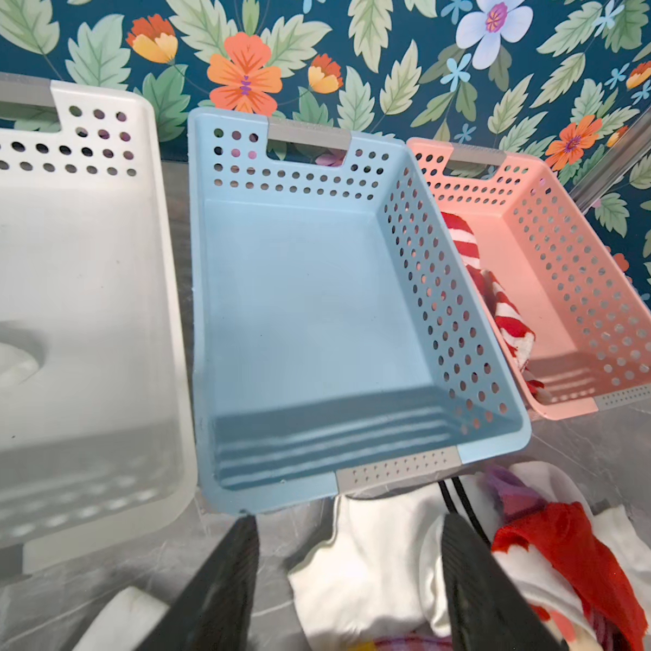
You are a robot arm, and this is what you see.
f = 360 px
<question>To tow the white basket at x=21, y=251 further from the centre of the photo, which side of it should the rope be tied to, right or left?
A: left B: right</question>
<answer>A: left</answer>
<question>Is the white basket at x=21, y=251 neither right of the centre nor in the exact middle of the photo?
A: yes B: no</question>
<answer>A: yes</answer>
